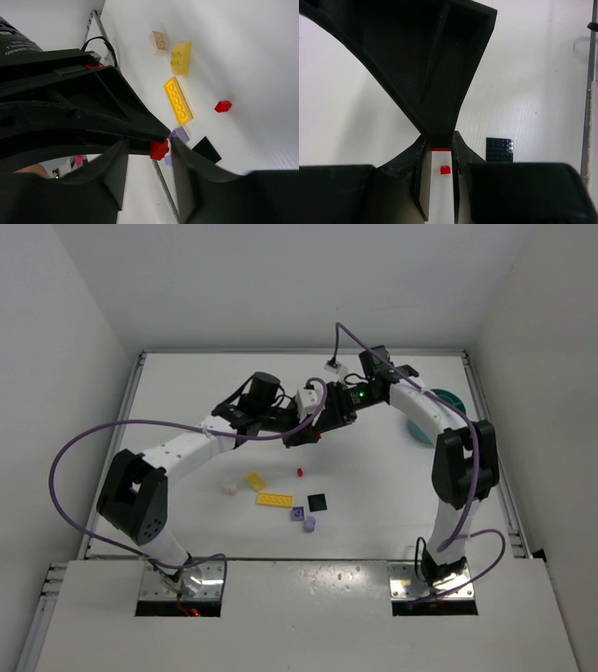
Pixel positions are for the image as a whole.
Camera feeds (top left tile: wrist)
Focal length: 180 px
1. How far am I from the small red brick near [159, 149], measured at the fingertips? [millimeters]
12
